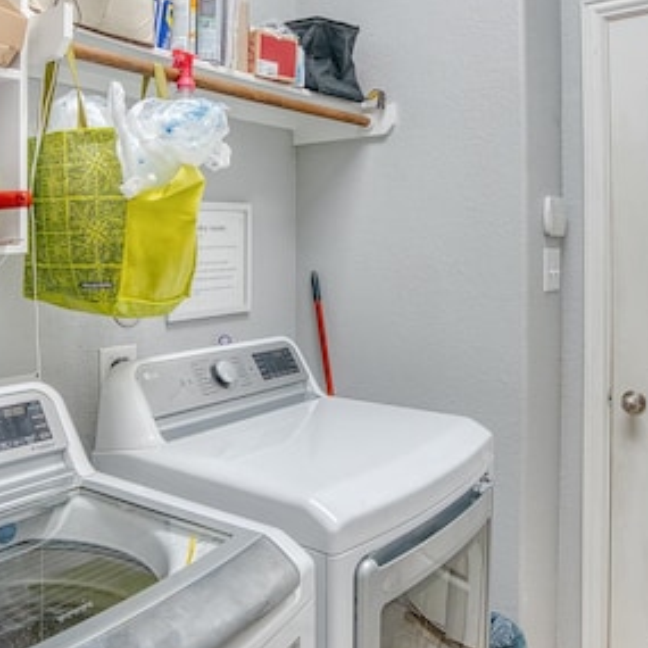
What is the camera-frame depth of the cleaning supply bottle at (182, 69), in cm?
147.0
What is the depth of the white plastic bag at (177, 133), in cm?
122.3
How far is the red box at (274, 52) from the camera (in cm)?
197.0
